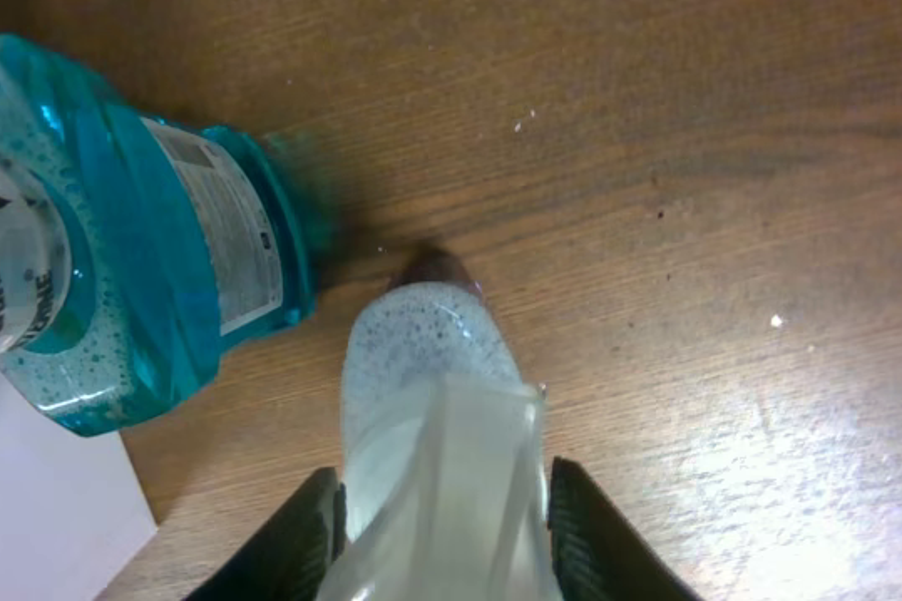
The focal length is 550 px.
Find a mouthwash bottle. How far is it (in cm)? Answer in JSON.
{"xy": [102, 233], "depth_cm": 9.4}
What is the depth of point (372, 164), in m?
0.220
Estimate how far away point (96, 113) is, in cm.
10.4
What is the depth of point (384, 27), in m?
0.212
